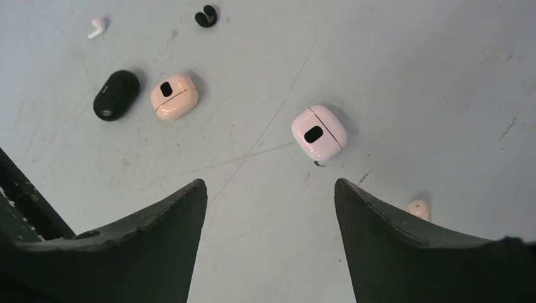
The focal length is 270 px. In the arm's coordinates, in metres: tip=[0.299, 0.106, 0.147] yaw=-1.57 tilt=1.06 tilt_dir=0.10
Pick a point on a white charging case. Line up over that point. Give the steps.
White charging case: at (318, 132)
Going straight down, the gripper lands at: (295, 190)
Offset right in the picture ≈ 0.026 m
Offset up in the picture ≈ 0.054 m
Picture right, in the arm's axes = (cos(yaw), sin(yaw)) = (cos(-1.57), sin(-1.57)) = (0.001, -1.000)
Picture up, in the arm's axes = (-sin(yaw), cos(yaw)) = (1.000, 0.001)
Move = offset right · picture right + offset up · picture up = 0.026 · (0.001, -1.000) + 0.054 · (1.000, 0.001) = (0.054, -0.026) m
Goal = tip + move = (0.299, 0.106) + (0.054, -0.026) = (0.353, 0.080) m
Length of the move = √(0.054² + (-0.026)²) = 0.060 m
Lined up before the move (within 0.02 m)? 0.060 ≥ 0.02, so no
